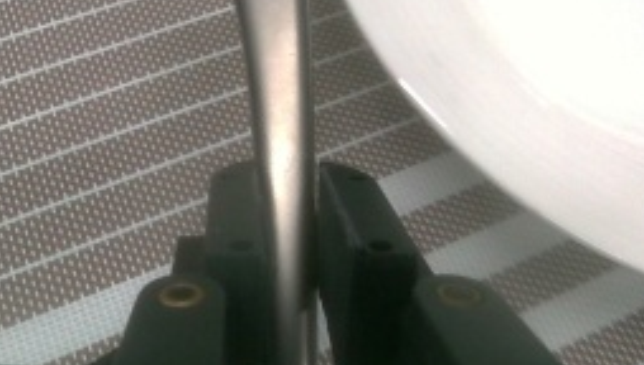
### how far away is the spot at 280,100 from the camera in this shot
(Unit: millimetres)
95 millimetres

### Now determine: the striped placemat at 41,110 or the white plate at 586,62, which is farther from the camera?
the white plate

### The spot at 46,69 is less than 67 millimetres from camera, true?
nope

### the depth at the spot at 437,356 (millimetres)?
67 millimetres

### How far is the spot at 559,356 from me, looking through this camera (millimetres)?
146 millimetres

